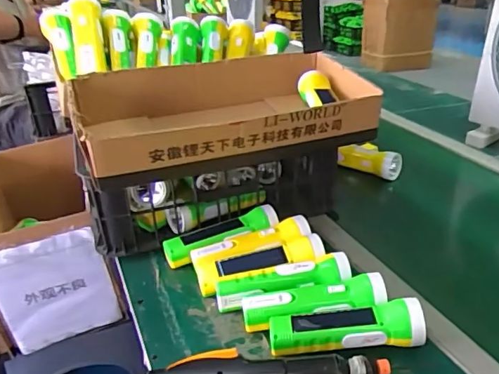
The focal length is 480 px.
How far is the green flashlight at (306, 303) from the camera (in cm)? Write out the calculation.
Edge pixels: (243, 317), (386, 288)
Actual span ≈ 17.3 cm
Span in the image = sqrt((386 - 243)^2 + (317 - 288)^2) = 146 px
Distance = focal length * actual span / span in the image = 480 * 17.3 / 146 = 56.9 cm
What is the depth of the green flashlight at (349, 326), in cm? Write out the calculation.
Edge pixels: (269, 332), (425, 321)
Actual span ≈ 17.3 cm
Span in the image = sqrt((425 - 269)^2 + (332 - 321)^2) = 156 px
Distance = focal length * actual span / span in the image = 480 * 17.3 / 156 = 53.2 cm
